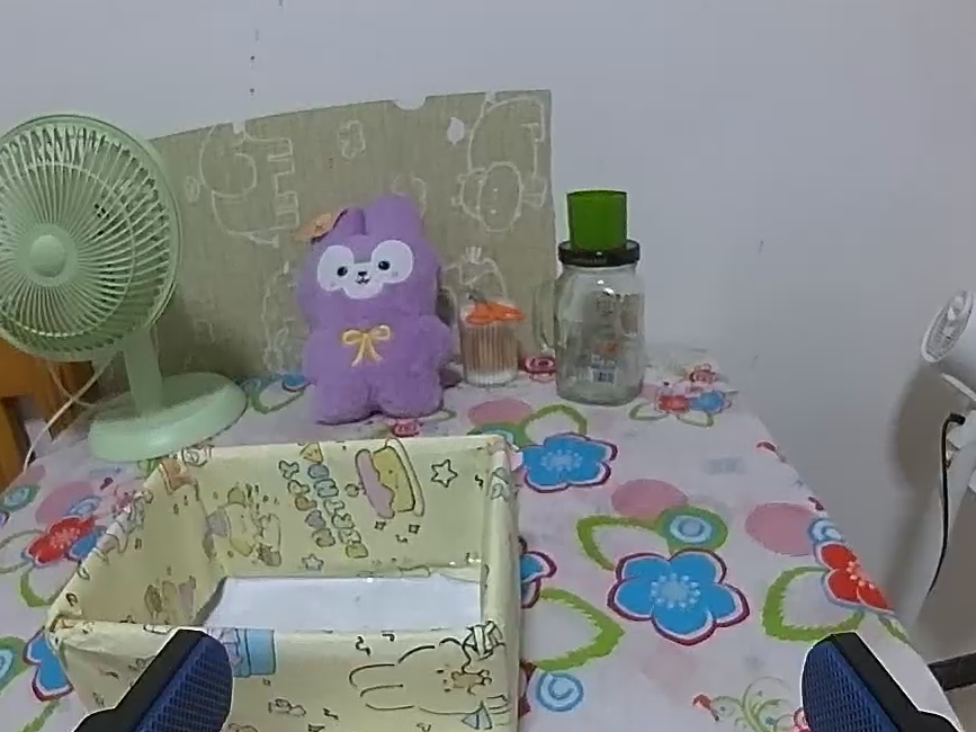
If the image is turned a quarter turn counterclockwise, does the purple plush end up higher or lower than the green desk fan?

higher

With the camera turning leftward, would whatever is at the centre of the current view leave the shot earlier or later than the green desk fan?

earlier

